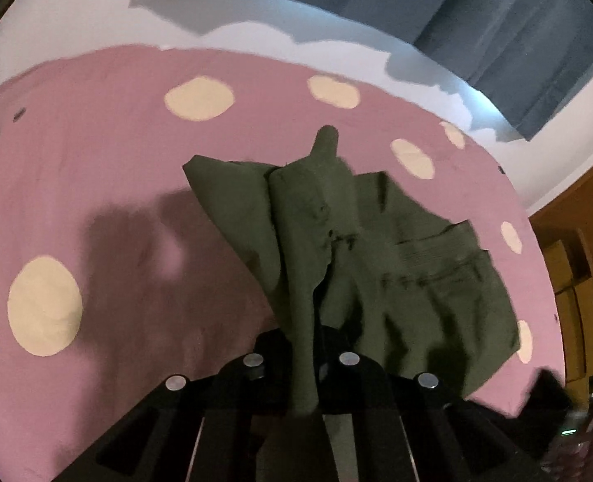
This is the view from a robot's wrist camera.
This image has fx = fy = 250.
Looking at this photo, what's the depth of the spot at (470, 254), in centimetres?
31.1 cm.
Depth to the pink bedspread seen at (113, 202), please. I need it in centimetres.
20.5 cm.
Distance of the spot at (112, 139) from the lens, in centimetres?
22.8 cm.
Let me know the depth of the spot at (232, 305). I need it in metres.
0.211 m.
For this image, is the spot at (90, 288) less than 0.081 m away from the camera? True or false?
False.
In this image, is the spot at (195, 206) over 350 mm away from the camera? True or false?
False.
